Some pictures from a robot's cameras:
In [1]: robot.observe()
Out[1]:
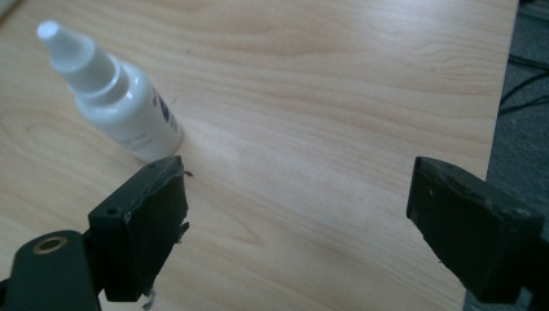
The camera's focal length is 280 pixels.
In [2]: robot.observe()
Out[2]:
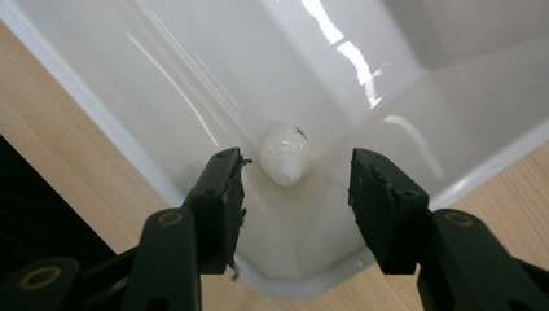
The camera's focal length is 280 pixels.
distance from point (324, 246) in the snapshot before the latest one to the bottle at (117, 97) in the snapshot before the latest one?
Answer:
113 mm
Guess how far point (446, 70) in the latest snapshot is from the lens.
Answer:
The camera is 187 mm from point (446, 70) in the latest snapshot.
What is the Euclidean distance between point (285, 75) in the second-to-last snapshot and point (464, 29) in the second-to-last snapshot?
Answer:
About 125 mm.
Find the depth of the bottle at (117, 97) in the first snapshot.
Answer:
108 mm or so.
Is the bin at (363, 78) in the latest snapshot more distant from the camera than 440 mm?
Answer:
no
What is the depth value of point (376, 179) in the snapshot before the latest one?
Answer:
151 mm, roughly.
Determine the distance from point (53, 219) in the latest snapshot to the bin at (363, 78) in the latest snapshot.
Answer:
About 389 mm apart.
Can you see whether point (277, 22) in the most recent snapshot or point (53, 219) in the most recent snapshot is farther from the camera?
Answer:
point (53, 219) in the most recent snapshot
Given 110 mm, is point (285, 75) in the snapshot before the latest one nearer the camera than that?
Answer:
no
